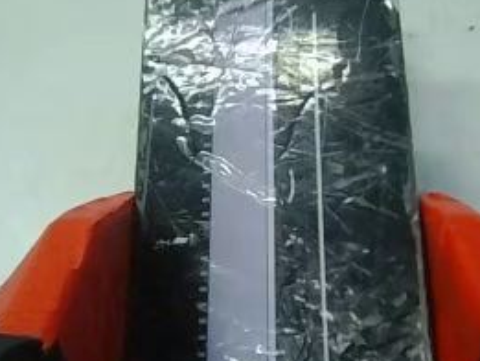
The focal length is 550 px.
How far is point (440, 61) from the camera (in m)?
0.18
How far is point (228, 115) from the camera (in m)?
0.12
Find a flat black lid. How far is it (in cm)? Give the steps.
Location: (276, 150)
Edge pixels: (135, 189), (412, 163)
Size in the image = √((412 − 135)² + (189 − 163)²) = 278 px
Actual size ≈ 6.0 cm
Depth = focal length × actual size ÷ size in the image = 550 × 6.0 ÷ 278 = 11.9 cm
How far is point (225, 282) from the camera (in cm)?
11.2
